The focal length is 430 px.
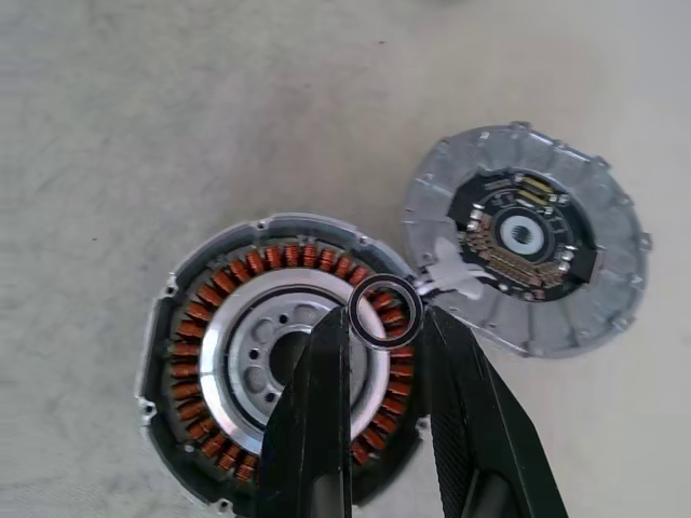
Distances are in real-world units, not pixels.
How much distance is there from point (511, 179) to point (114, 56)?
16.1 cm

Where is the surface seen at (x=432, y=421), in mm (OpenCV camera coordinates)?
(18, 32, 83)

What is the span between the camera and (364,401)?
107 millimetres

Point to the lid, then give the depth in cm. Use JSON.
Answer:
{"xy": [530, 241], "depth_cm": 15.2}

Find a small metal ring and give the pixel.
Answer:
(387, 282)

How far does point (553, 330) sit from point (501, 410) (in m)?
0.080

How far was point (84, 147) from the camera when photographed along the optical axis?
154 millimetres

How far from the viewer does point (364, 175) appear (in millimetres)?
177

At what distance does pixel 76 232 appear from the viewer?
5.70 inches

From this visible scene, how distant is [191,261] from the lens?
127 mm

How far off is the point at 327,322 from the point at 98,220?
10.3cm

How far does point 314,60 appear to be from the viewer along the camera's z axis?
0.189 m

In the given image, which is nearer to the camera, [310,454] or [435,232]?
[310,454]

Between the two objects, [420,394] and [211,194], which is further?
[211,194]

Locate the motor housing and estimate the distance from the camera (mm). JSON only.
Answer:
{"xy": [274, 356], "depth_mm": 127}

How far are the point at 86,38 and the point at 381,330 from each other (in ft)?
0.536

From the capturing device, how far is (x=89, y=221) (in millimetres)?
147

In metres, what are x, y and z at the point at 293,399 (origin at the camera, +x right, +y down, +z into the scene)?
(-0.008, 0.024, 0.071)

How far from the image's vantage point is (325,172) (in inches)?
6.84

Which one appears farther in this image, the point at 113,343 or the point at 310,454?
the point at 113,343
